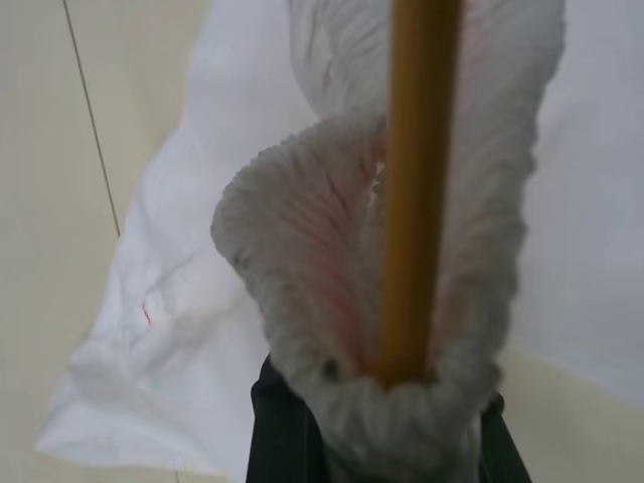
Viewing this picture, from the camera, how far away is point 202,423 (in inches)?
7.61

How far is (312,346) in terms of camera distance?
0.071m

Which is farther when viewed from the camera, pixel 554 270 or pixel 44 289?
pixel 44 289

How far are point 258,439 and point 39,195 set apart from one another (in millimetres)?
275

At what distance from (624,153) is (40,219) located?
1.034 feet

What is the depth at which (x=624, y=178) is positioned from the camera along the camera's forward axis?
0.383 ft

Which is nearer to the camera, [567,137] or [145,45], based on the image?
[567,137]

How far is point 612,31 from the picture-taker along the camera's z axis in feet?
0.376

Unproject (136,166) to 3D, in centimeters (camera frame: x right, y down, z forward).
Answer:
(-10.0, -4.2, 21.4)

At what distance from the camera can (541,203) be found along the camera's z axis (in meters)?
0.127

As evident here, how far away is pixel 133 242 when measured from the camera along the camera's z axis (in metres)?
0.211

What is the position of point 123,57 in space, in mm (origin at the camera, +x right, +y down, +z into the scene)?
(-107, -101, 214)

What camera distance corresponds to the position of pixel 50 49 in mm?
246

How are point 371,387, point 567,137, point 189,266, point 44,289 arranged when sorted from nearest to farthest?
point 371,387, point 567,137, point 189,266, point 44,289

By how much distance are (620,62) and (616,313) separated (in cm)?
7.5

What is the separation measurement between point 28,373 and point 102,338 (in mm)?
120

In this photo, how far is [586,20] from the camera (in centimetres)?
11.6

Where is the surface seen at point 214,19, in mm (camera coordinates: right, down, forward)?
(-47, -100, 175)

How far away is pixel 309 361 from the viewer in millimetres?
69

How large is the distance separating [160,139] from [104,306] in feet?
0.327

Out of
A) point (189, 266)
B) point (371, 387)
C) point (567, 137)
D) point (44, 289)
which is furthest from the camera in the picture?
point (44, 289)

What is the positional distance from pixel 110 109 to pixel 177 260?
0.103 metres

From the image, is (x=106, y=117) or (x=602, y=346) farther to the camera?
(x=106, y=117)
